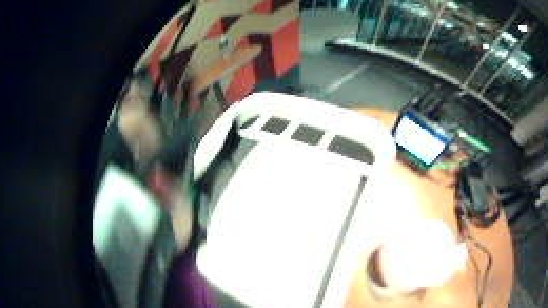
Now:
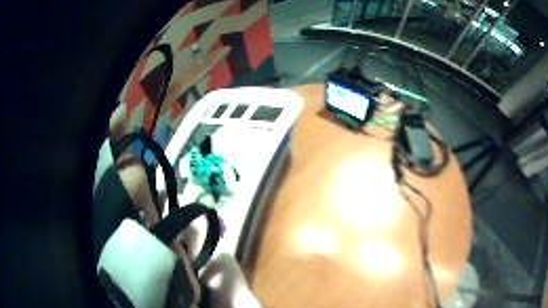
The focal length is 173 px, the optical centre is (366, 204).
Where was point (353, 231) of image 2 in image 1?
[422, 287]
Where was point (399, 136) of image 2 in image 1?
[461, 184]
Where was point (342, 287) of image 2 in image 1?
out of view
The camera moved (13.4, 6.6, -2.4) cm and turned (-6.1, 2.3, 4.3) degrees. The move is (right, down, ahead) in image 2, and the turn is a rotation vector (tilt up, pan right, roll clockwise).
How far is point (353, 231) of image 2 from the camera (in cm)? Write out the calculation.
Same point in image 1: (422, 287)
Lens distortion: too large to triangulate
Depth: about 34.2 cm
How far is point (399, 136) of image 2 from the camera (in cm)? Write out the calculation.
Same point in image 1: (461, 184)
Lens distortion: too large to triangulate
Depth: about 43.0 cm
